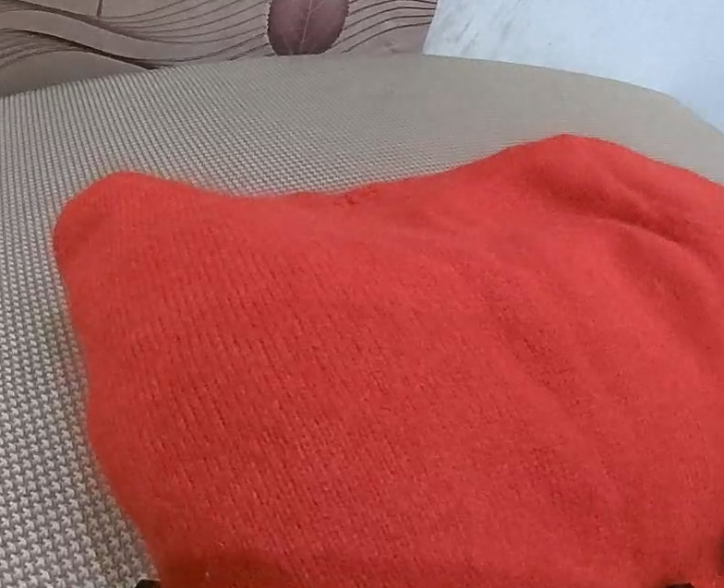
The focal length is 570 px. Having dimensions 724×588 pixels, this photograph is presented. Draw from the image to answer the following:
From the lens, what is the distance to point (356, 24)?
1.270 feet

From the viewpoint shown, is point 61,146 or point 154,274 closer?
point 154,274

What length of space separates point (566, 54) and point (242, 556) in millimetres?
527

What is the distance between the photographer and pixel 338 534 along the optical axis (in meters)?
0.077

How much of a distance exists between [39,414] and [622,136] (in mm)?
408

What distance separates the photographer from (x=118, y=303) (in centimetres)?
11.2

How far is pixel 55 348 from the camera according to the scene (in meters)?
0.159

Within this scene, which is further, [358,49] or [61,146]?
[358,49]

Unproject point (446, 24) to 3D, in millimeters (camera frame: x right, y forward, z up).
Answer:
(60, 417, 218)

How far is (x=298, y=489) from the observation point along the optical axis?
8.0 cm

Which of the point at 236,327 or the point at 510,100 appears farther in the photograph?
the point at 510,100

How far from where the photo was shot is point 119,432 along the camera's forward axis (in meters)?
0.096

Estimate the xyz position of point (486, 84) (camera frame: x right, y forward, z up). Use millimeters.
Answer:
(86, 396, 158)

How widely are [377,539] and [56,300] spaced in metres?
0.148

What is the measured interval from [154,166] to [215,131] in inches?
1.72

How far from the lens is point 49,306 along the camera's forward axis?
0.565ft

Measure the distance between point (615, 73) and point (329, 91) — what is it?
1.139 ft

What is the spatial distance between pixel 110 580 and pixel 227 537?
57 millimetres

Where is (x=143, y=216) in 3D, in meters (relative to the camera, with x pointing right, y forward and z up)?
(-0.051, 0.128, 0.020)

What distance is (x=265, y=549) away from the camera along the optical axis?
7.5cm

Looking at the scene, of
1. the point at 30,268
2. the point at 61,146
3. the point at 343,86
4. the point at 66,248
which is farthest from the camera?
the point at 343,86

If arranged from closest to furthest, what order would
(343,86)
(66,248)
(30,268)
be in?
1. (66,248)
2. (30,268)
3. (343,86)

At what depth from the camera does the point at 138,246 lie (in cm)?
12.0
